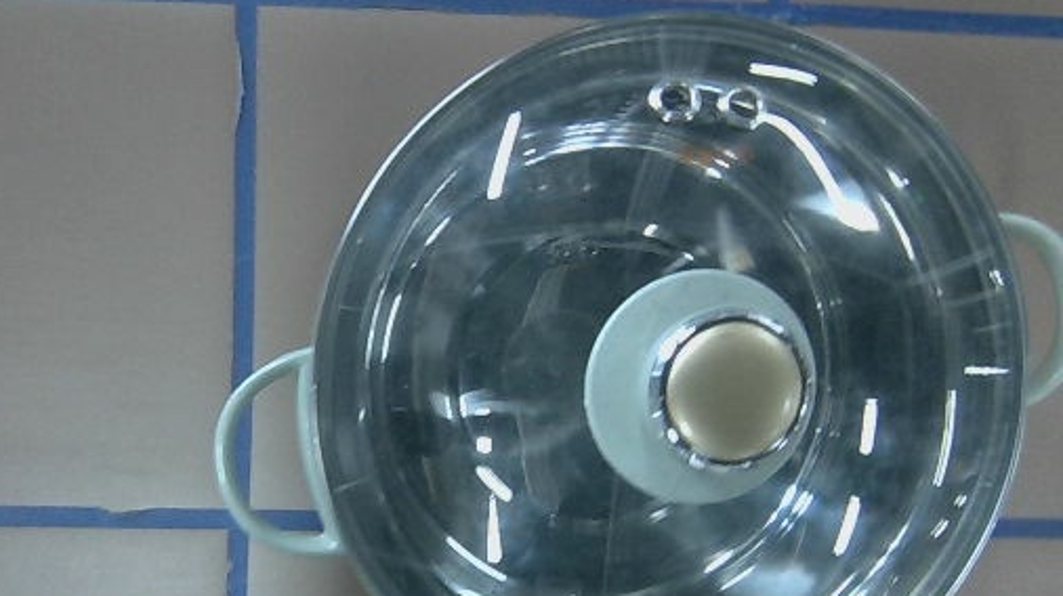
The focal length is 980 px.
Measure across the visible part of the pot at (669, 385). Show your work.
Actual size ≈ 24.2 cm
Opposite edges: (375, 181), (964, 573)
Apparent size = √((964 − 375)² + (573 − 181)²) = 708 px
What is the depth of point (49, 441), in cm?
45.8
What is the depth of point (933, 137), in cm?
31.5
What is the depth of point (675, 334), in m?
0.27
